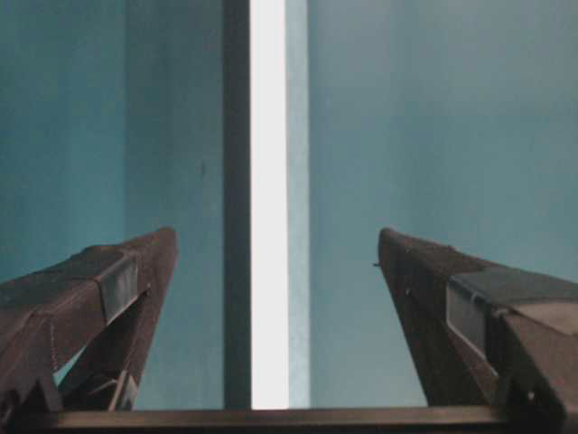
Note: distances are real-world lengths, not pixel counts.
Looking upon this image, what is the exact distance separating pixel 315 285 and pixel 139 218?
0.326 ft

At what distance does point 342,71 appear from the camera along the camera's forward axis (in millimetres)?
311

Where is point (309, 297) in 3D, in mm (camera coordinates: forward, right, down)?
(298, 16, 43)

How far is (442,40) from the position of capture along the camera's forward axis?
1.009ft

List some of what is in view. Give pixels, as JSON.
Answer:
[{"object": "board", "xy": [268, 200]}]

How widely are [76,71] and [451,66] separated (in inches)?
7.95

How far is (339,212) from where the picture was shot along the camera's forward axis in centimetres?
30.6

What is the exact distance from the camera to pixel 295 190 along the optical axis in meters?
0.302

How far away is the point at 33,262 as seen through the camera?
30.0 centimetres

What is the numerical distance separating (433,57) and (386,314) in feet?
0.455

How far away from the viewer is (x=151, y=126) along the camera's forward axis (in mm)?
310

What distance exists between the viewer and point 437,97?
306 millimetres

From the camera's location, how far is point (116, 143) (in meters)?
0.309

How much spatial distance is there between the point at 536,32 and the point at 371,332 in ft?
0.582

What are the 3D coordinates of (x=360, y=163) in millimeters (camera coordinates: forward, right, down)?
(306, 44, -27)
